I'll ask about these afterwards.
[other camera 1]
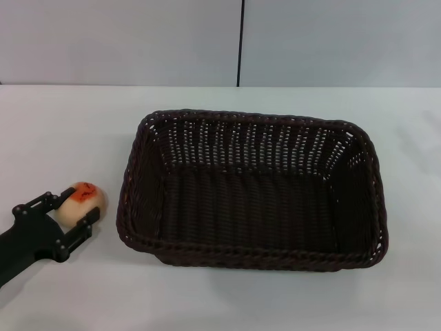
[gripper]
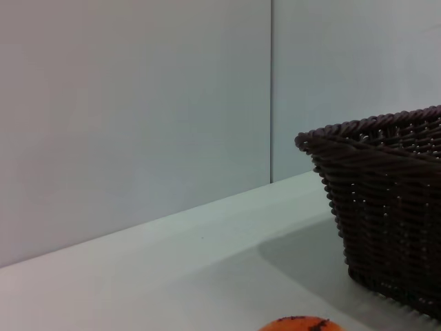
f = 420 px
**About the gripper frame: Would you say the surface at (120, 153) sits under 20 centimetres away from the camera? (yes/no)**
No

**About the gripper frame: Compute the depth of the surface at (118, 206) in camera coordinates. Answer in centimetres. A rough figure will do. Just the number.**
55

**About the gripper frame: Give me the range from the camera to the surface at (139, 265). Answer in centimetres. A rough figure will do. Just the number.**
48

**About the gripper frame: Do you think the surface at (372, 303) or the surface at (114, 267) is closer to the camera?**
surface at (372, 303)

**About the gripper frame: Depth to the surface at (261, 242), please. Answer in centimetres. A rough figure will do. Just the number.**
52

